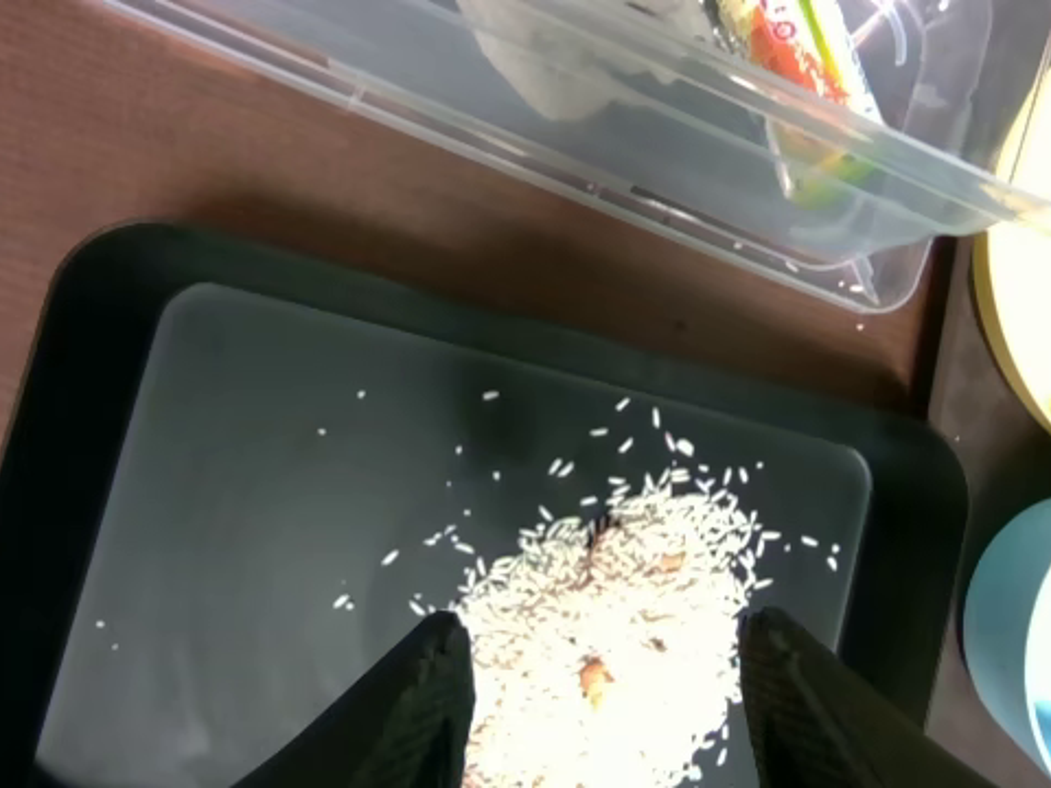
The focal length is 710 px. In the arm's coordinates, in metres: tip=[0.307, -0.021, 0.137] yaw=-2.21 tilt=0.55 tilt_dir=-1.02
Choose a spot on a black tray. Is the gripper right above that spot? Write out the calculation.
Black tray: pixel (191, 517)
Where the gripper would land: (500, 517)
Error right in the image ~ -0.094 m
Error up in the image ~ 0.001 m
Image right, in the arm's axes = (cos(yaw), sin(yaw)) = (cos(-2.21), sin(-2.21)) = (-0.597, -0.803)
Image up, in the arm's axes = (-sin(yaw), cos(yaw)) = (0.803, -0.597)
Move = error right * image right + error up * image up = -0.094 * (-0.597, -0.803) + 0.001 * (0.803, -0.597) = (0.057, 0.075) m
Target = tip + move = (0.307, -0.021) + (0.057, 0.075) = (0.364, 0.054) m
Distance to move = sqrt(0.057**2 + 0.075**2) = 0.094 m
Lined up (within 0.02 m)? 0.094 >= 0.02, so no
